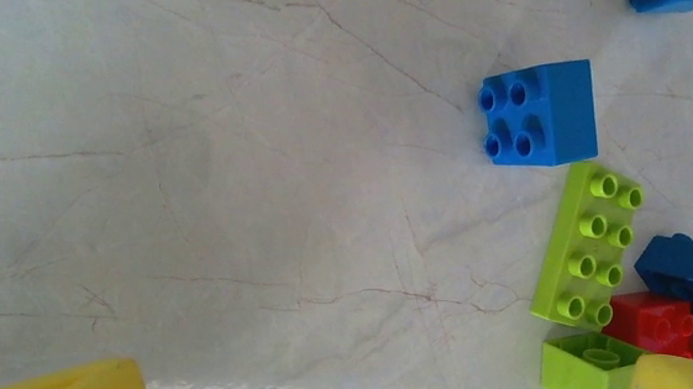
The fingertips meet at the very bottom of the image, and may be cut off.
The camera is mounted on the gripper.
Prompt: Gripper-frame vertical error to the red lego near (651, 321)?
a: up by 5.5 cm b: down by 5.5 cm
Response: b

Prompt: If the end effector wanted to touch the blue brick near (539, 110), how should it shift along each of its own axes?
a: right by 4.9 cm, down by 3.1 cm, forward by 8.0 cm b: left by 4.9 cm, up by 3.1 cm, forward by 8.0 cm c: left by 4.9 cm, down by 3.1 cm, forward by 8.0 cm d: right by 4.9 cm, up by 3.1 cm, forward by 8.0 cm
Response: d

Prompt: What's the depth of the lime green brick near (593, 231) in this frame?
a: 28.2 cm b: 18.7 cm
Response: b

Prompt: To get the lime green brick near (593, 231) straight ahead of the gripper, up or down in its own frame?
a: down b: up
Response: a

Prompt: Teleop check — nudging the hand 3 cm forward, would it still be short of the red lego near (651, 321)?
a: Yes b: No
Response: a

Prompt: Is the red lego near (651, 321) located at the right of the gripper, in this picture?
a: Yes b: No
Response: a

